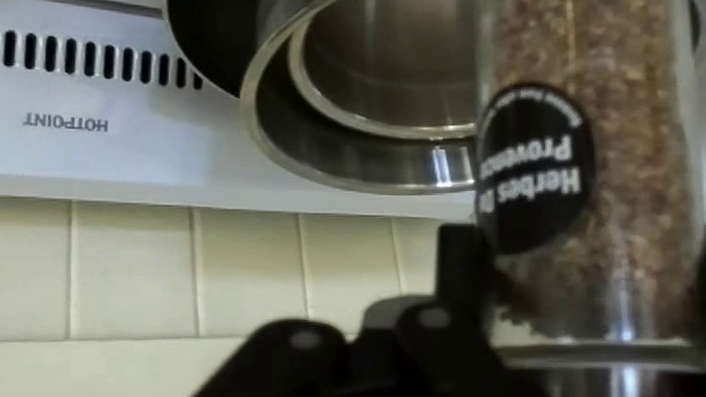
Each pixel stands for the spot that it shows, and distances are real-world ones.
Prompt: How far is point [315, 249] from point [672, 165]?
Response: Estimated: 0.541 m.

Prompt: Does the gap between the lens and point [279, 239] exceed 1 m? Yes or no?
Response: No

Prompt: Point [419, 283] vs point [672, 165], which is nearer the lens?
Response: Point [672, 165] is in front.

